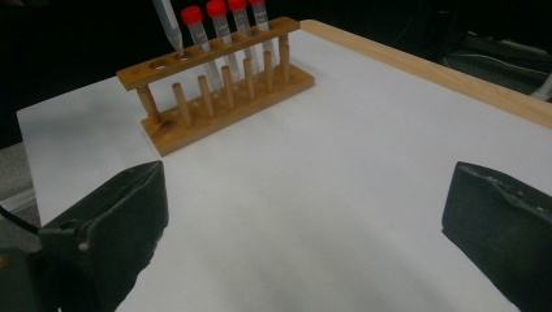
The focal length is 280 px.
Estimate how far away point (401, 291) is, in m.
0.213
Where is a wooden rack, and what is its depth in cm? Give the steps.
Position in the image: (175, 126)
Edges: (146, 111), (288, 45)
Size in the image = sqrt((288 - 146)^2 + (111 - 45)^2) = 157 px
Real size ≈ 20.7 cm
Depth = focal length * real size / size in the image = 280 * 20.7 / 157 = 36.9 cm
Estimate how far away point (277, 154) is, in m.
0.326
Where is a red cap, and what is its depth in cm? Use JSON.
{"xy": [192, 16], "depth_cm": 29.8}
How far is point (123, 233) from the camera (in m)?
0.064
